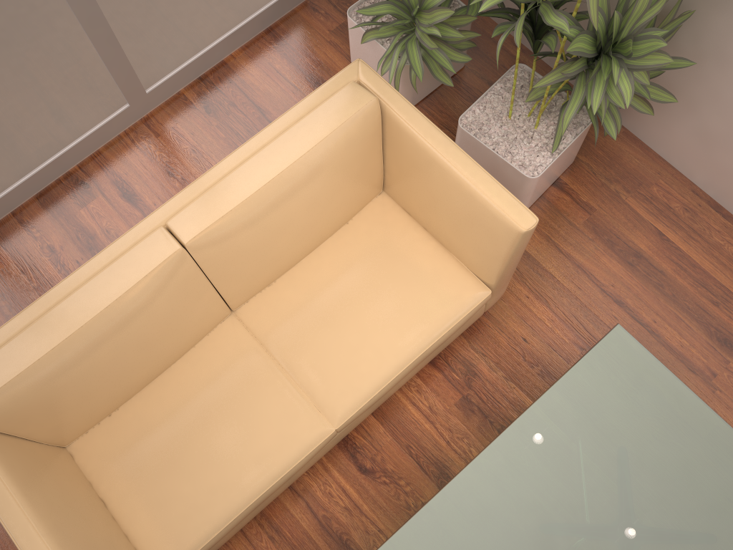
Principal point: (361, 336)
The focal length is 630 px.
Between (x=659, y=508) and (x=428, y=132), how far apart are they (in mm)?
1379

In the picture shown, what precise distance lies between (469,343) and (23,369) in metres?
1.67

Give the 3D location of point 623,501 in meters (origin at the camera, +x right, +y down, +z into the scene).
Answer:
(0.80, 0.50, 1.92)

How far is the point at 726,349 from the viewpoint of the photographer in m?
2.62

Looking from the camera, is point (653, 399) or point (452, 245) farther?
point (452, 245)

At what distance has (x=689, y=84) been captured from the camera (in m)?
2.53

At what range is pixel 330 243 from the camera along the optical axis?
2.40 metres

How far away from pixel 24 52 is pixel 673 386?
264 centimetres

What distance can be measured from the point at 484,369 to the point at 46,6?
7.19 ft

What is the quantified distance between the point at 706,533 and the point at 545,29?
1880 mm

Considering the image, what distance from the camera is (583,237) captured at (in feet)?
9.19

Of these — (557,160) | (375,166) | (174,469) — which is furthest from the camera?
(557,160)

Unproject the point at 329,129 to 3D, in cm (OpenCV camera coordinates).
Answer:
(-10, -67, 204)

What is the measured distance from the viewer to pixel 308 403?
2.22 metres

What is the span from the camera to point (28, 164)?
282cm

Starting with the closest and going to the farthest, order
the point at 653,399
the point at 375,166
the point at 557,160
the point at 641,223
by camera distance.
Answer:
1. the point at 653,399
2. the point at 375,166
3. the point at 557,160
4. the point at 641,223

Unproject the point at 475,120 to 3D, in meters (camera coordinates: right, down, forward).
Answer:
(0.48, -0.92, 2.68)

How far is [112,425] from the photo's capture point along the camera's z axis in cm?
222

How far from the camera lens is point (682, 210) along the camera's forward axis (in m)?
2.82

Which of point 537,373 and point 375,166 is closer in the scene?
point 375,166

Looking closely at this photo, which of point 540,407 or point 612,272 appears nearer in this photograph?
point 540,407

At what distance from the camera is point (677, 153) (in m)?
2.82

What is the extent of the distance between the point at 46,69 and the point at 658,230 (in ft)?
8.74
